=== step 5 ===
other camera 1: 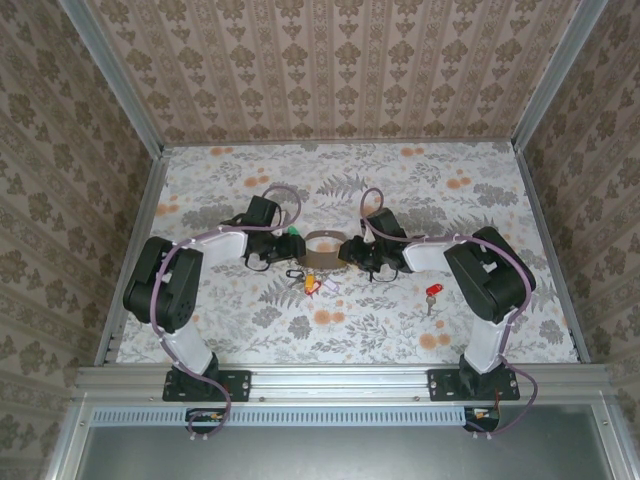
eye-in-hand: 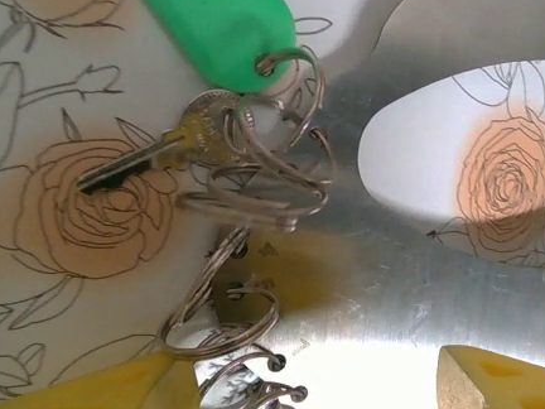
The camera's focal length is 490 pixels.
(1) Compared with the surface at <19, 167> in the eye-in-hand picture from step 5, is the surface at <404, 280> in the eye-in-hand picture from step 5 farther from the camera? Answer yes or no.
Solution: yes
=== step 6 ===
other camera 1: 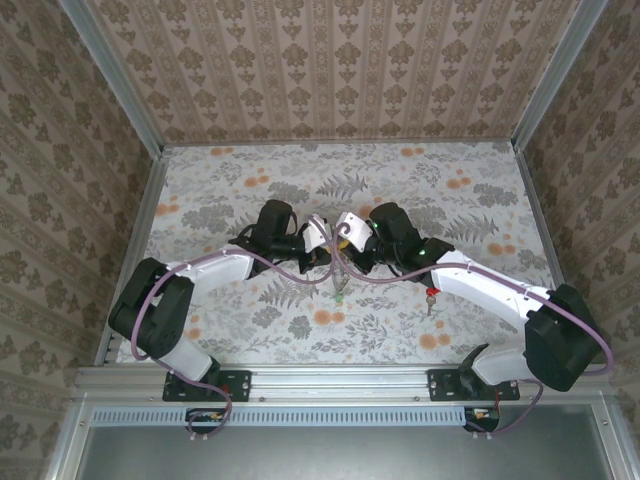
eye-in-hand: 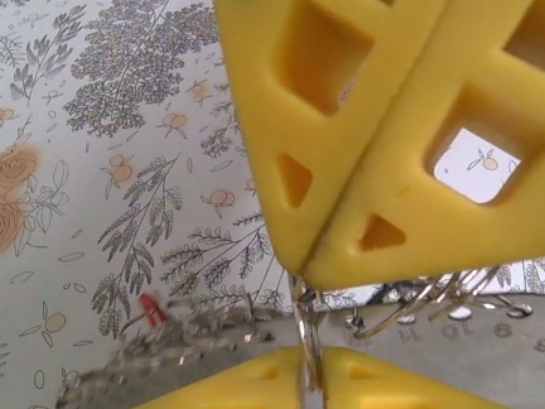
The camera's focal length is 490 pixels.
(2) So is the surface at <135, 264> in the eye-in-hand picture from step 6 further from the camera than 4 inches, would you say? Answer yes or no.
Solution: yes
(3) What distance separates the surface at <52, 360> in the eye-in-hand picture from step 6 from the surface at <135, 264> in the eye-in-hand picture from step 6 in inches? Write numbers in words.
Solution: two inches
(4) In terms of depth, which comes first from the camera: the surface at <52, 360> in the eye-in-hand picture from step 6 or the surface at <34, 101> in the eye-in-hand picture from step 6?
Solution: the surface at <52, 360> in the eye-in-hand picture from step 6
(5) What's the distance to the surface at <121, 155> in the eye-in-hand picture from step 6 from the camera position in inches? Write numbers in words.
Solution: twelve inches
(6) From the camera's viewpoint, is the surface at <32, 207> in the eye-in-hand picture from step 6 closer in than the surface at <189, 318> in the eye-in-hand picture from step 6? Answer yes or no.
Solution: no
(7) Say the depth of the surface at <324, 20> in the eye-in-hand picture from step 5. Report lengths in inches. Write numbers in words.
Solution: four inches
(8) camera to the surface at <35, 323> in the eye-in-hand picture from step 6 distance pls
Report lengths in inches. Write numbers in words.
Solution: nine inches
